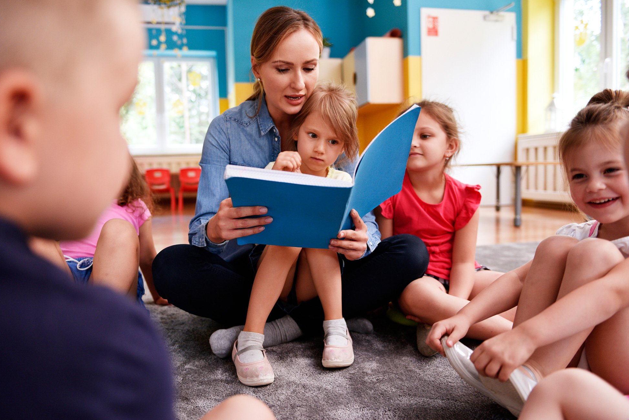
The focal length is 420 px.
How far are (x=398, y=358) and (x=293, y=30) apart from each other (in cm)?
81

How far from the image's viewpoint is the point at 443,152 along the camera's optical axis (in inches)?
49.1

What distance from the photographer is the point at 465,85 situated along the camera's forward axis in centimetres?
418

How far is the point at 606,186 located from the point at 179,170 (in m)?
4.62

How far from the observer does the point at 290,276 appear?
1.04 meters

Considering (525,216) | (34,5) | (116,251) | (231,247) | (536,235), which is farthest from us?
(525,216)

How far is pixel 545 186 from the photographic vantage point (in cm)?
397

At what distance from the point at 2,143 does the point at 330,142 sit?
35.3 inches

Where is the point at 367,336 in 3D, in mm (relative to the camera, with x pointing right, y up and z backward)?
(137, -327, -1095)

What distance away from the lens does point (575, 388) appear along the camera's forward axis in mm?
484

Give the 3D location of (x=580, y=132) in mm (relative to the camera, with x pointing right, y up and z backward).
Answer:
(473, 137, -757)

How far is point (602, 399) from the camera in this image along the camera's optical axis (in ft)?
1.53

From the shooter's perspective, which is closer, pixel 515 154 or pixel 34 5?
pixel 34 5

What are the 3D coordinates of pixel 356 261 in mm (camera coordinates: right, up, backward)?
(106, -131, -1085)

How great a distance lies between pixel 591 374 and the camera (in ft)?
1.61

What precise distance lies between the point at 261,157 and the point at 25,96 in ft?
2.95

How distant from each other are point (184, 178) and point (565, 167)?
414 centimetres

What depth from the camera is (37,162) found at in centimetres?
25

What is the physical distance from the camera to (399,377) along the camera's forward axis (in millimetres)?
858

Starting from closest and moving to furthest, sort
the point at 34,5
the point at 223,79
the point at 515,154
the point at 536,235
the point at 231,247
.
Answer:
the point at 34,5 → the point at 231,247 → the point at 536,235 → the point at 515,154 → the point at 223,79

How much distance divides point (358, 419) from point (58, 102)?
2.15 ft

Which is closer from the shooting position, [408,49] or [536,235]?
[536,235]

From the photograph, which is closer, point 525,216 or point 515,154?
point 525,216
